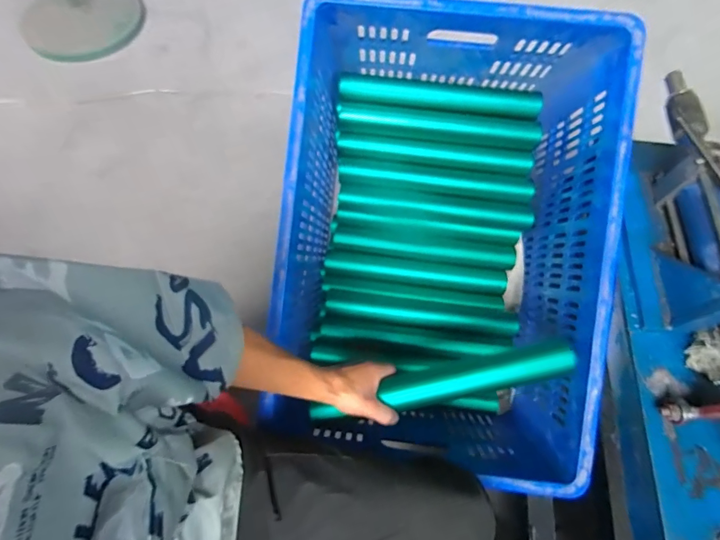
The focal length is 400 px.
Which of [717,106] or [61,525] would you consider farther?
[717,106]

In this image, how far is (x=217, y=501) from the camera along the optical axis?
1.357 ft

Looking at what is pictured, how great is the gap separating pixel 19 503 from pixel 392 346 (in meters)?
0.59

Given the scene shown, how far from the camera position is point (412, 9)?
1.739 feet

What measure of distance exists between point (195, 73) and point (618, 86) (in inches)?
53.46

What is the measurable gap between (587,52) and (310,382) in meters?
0.64

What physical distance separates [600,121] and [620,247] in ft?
0.63

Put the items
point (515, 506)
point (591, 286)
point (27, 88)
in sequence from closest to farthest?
point (591, 286), point (515, 506), point (27, 88)

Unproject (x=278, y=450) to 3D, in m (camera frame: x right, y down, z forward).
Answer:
(-0.099, 0.219, 0.482)

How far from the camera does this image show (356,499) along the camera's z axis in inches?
16.86

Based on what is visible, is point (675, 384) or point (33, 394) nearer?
point (33, 394)

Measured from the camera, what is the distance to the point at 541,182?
0.76m

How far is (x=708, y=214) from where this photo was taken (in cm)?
47.9

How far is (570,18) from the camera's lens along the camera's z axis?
20.42 inches

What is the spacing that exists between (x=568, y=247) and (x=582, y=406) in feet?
0.78

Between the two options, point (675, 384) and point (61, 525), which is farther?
point (675, 384)

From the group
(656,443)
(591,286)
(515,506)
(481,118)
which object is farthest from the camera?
(515,506)

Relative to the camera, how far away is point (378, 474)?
447mm

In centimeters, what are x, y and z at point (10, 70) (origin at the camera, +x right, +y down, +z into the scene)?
(-122.8, -69.9, 139.5)

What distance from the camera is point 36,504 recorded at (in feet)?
0.73

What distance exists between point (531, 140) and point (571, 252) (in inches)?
8.78

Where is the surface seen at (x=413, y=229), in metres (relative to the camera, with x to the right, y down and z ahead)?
(0.104, -0.078, 0.777)

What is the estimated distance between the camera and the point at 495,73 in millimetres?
672
